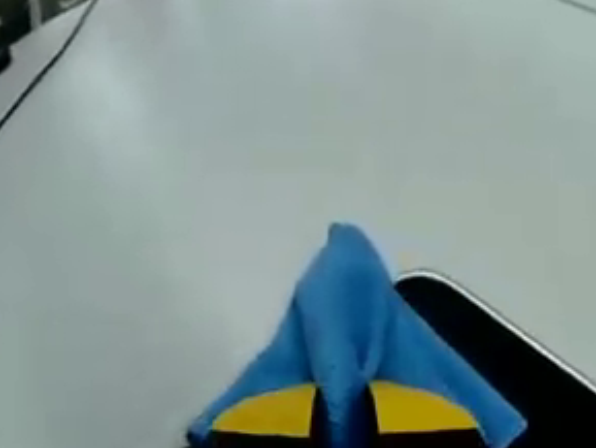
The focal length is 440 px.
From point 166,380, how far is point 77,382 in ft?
0.136

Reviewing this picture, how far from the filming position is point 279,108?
24.0cm

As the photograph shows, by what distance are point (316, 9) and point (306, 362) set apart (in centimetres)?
29.5

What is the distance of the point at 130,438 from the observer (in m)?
0.136

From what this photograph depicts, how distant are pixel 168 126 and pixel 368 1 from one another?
0.197 m

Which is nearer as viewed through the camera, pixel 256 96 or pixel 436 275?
pixel 436 275

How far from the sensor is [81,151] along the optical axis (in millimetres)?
254

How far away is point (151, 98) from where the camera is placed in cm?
27.8

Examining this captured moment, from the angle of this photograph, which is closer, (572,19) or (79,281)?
(79,281)

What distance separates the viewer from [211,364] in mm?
151

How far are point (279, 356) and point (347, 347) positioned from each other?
0.075 ft

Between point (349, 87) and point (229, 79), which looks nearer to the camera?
point (349, 87)

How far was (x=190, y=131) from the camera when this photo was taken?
0.242 metres

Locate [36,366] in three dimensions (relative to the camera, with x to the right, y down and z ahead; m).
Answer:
(-0.115, 0.064, 0.160)

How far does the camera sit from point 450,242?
0.164m

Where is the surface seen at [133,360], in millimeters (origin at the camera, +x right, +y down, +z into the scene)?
(-64, 54, 156)

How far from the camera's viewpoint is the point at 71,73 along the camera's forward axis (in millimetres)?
343

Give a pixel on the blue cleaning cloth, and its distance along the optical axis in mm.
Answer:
(353, 312), 123 mm
